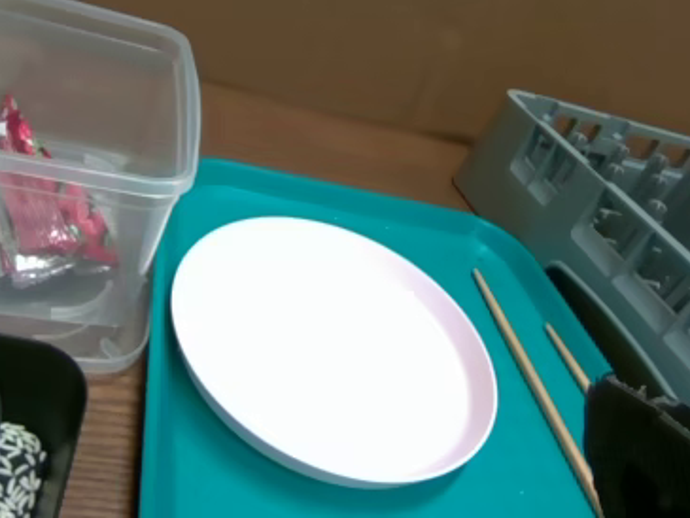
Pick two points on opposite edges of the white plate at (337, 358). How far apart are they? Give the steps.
Real span ≈ 18.2 cm
Edge pixels: (176, 277), (488, 432)
Apparent span = √((488 − 176)² + (432 − 277)²) = 348 px
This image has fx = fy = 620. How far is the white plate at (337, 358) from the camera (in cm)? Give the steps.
Depth = focal length × real span ÷ apparent span = 620 × 18.2 ÷ 348 = 32.4 cm
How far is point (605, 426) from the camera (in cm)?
9.0
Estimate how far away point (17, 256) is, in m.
0.284
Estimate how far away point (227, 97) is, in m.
0.603
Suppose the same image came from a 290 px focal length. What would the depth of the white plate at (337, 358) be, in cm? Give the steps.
Depth = focal length × real span ÷ apparent span = 290 × 18.2 ÷ 348 = 15.2 cm
